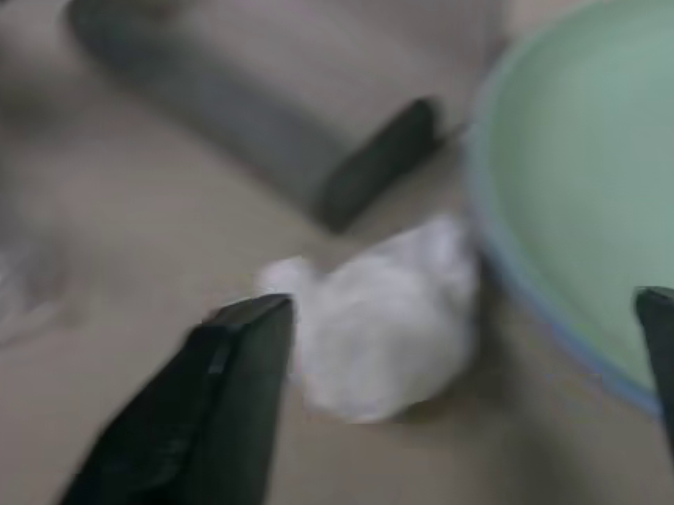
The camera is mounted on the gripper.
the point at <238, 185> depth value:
22 centimetres
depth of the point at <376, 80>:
24 centimetres
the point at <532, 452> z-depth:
16 centimetres
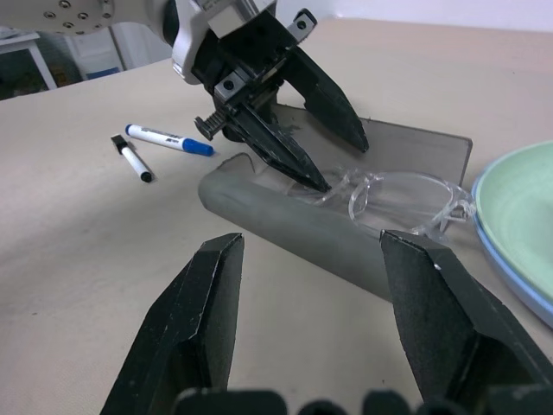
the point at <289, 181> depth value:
25 centimetres
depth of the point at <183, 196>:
26 centimetres
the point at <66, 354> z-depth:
17 centimetres
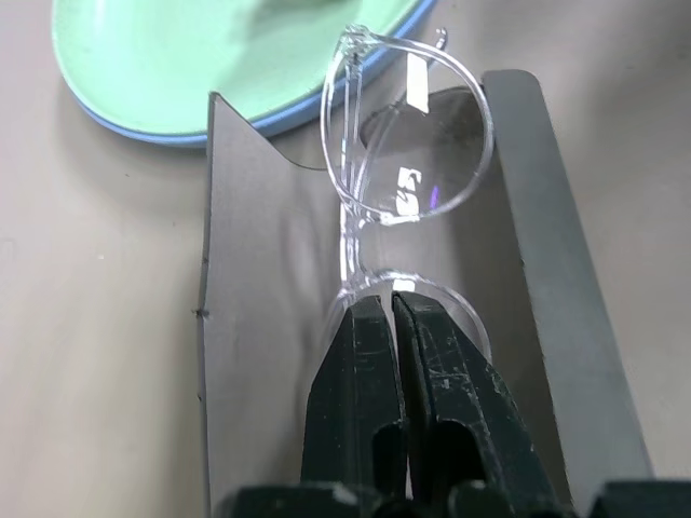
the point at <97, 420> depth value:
16 centimetres
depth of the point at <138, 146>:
20 centimetres
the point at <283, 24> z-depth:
19 centimetres
